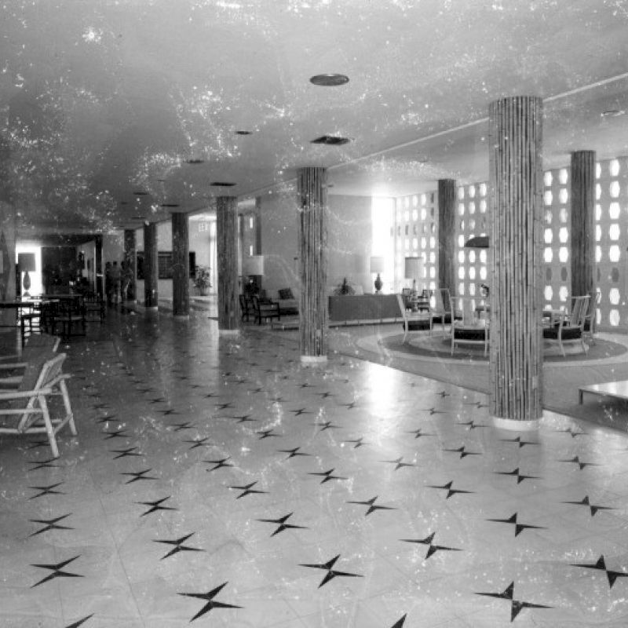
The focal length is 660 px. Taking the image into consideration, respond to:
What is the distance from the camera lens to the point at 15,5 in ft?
13.6

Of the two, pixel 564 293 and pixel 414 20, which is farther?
pixel 564 293

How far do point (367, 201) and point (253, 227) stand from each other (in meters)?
3.79

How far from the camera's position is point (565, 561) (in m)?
3.46

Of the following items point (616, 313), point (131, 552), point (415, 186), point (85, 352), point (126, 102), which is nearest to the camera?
point (131, 552)

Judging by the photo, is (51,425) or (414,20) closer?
(414,20)

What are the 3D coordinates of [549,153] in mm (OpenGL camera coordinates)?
(4504, 3075, -12555)

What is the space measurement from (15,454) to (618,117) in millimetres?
8660

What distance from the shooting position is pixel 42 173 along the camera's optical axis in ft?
36.8

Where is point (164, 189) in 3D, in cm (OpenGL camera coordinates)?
(-309, 257, -1355)

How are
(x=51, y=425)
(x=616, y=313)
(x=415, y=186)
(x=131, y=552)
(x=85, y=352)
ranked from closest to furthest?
(x=131, y=552), (x=51, y=425), (x=85, y=352), (x=616, y=313), (x=415, y=186)

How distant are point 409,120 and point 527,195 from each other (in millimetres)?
1999

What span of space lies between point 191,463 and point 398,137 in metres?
5.29

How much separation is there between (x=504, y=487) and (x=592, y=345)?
26.3 feet

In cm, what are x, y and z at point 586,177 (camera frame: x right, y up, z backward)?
(516, 258, -1244)

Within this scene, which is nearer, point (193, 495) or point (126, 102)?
point (193, 495)

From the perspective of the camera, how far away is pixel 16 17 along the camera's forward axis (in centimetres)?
435

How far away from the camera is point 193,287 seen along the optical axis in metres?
30.2

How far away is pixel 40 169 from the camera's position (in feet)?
35.4

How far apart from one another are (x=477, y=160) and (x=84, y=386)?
8.53 meters

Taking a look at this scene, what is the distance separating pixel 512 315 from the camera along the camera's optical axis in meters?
6.29

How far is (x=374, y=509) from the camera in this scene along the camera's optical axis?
4238 millimetres

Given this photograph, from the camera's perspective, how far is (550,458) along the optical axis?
5.29m
